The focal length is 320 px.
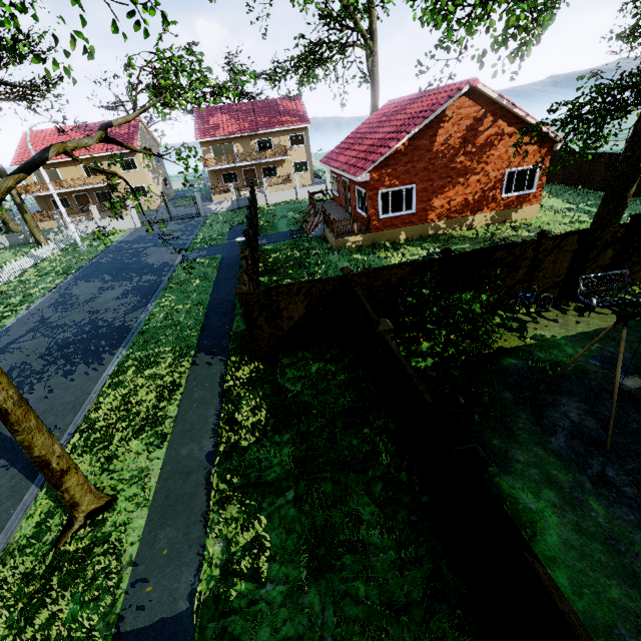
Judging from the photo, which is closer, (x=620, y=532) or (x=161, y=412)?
(x=620, y=532)

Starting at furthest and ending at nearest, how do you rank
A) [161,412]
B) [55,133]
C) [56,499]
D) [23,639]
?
[55,133] > [161,412] > [56,499] > [23,639]

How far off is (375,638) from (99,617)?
4.28 meters

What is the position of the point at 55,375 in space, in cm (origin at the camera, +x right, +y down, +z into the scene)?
(-923, 190, 1116)

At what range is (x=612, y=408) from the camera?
6.01m

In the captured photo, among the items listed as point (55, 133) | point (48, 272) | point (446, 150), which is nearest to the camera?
point (446, 150)

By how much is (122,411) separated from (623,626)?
10.8 metres

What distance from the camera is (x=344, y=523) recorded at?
5633mm

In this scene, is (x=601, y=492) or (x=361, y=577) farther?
(x=601, y=492)

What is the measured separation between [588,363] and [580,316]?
2.39 meters

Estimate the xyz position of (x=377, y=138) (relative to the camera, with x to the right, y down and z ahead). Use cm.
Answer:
(317, -1017, 1794)

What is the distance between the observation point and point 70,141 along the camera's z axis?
5738mm

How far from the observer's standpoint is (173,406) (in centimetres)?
893

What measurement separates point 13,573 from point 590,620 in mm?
9175

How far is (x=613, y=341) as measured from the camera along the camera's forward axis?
8828 millimetres

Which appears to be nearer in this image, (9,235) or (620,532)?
(620,532)

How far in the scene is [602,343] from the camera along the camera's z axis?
881 cm

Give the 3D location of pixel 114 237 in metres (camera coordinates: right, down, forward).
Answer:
(-18.62, -7.48, 29.00)

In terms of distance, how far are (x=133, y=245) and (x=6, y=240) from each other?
15.9 m

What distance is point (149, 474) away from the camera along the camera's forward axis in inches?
280

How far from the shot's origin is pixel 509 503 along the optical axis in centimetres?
551

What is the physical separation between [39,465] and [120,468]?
6.76ft

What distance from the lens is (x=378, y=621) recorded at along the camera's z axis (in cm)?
450
